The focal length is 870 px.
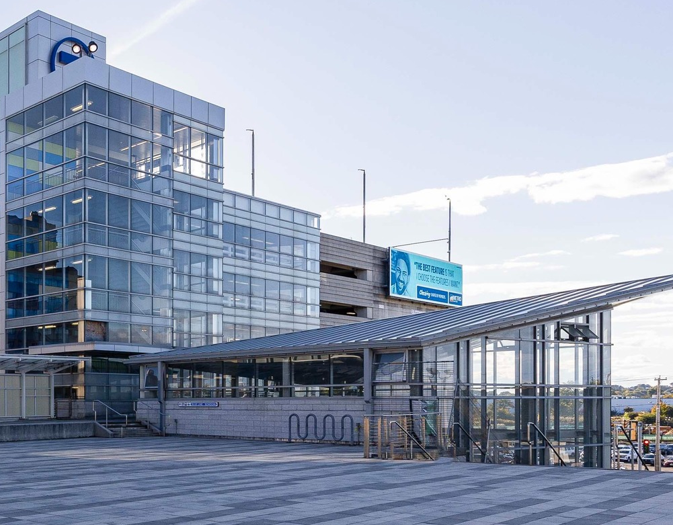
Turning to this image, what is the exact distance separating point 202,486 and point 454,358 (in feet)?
42.8

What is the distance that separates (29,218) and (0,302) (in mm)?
5392

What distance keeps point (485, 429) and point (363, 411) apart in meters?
4.25

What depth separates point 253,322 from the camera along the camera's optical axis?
2426 inches

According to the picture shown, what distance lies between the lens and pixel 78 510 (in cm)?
1486

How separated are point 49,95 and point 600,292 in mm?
31247

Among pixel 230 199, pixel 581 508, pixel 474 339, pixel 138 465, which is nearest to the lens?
pixel 581 508

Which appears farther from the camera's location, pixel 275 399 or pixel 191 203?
pixel 191 203

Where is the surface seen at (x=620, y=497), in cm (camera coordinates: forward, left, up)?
(1685, -531, -441)

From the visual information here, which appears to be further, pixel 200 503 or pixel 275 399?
pixel 275 399

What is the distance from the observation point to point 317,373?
33.6 meters

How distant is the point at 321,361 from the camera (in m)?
33.4

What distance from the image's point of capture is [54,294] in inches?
1806

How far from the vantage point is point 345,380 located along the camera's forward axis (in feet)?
106

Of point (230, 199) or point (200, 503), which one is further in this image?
point (230, 199)

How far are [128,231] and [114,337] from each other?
226 inches

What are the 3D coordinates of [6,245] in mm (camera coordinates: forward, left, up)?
(48805, 18779, 985)

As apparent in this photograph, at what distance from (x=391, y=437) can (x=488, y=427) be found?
3.81 metres

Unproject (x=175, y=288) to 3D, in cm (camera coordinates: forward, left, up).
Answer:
(4984, 927, -151)

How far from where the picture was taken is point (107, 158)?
46.1m

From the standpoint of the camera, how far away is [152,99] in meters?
49.1

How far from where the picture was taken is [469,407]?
2907 cm

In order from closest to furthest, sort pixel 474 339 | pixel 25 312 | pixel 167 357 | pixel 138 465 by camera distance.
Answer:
pixel 138 465 < pixel 474 339 < pixel 167 357 < pixel 25 312
